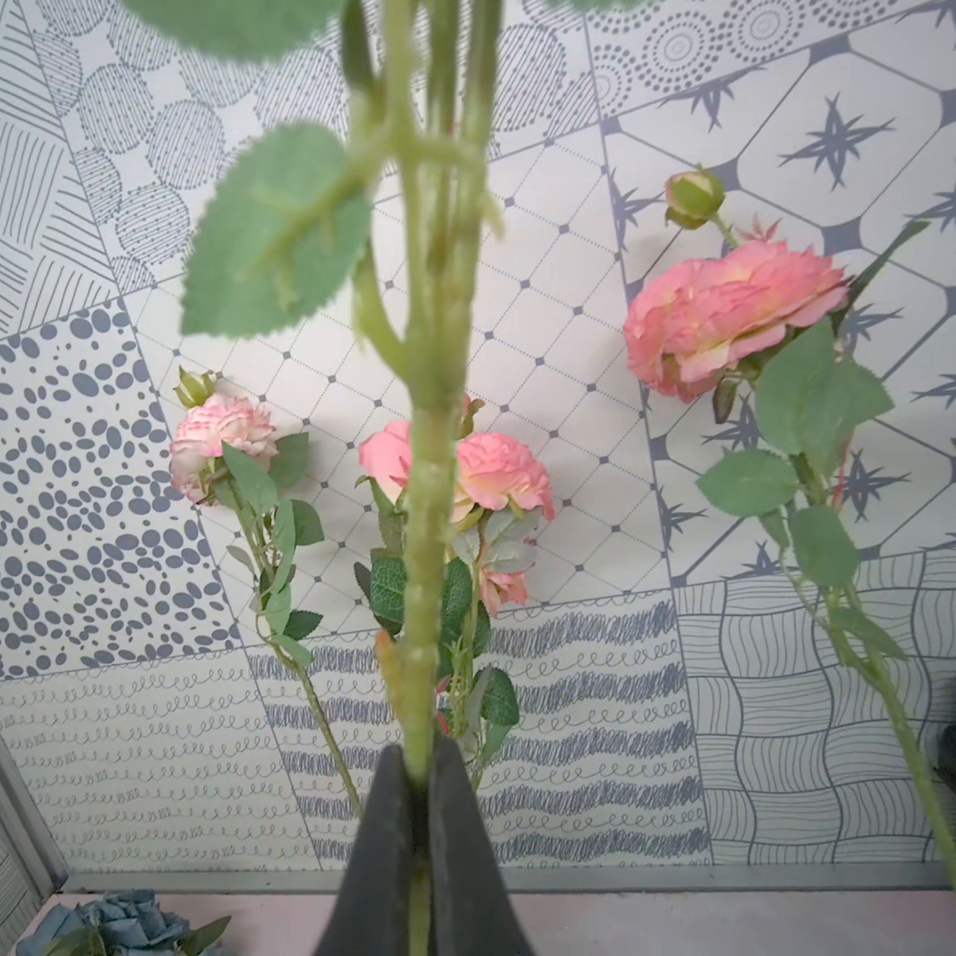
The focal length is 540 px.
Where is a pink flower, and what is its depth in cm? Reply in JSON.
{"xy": [716, 310], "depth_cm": 23.7}
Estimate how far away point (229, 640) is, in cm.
55.6
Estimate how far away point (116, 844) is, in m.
0.677
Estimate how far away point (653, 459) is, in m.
0.423
